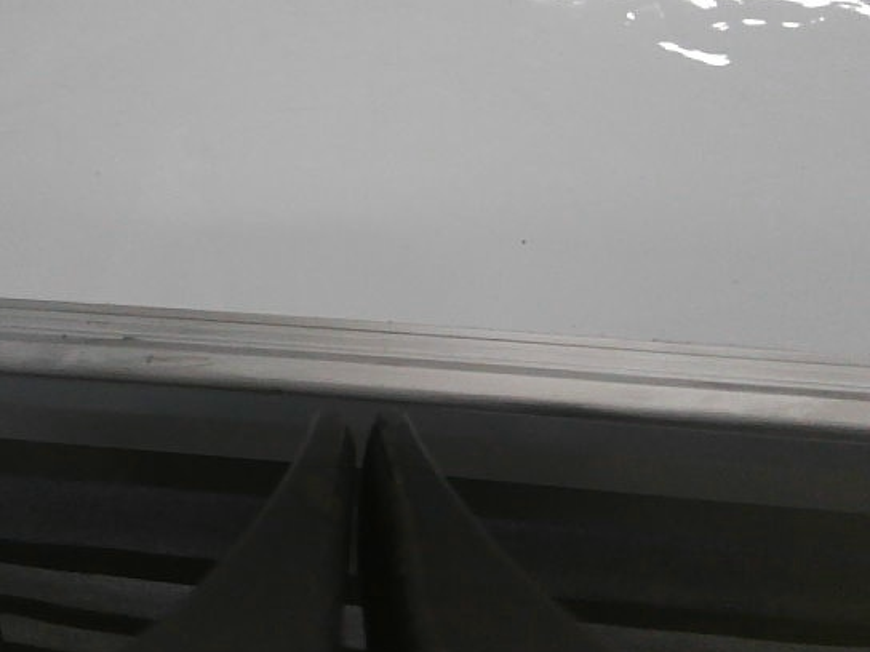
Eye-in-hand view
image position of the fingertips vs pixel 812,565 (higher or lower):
higher
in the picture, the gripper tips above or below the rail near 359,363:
below
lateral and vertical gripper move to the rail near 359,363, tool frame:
right: 0.001 m, down: 0.025 m
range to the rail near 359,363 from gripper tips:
0.080 m
